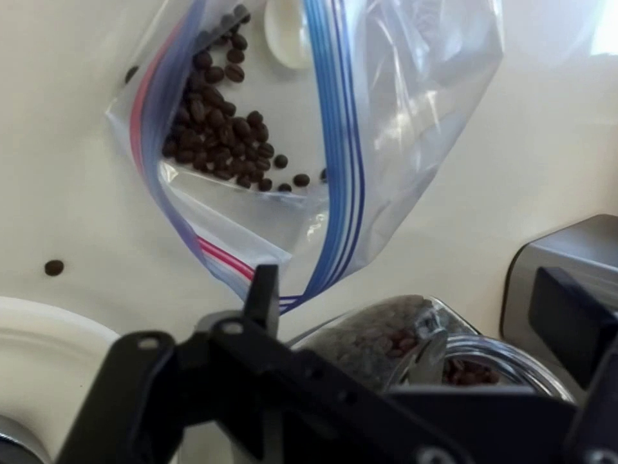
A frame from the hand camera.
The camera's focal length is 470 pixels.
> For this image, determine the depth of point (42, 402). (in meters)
~0.232 m
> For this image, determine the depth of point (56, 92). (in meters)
~0.206 m
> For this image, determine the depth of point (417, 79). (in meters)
~0.193 m
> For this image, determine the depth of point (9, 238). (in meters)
~0.210 m
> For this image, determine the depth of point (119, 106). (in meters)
~0.222 m
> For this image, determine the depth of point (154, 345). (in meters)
~0.106 m
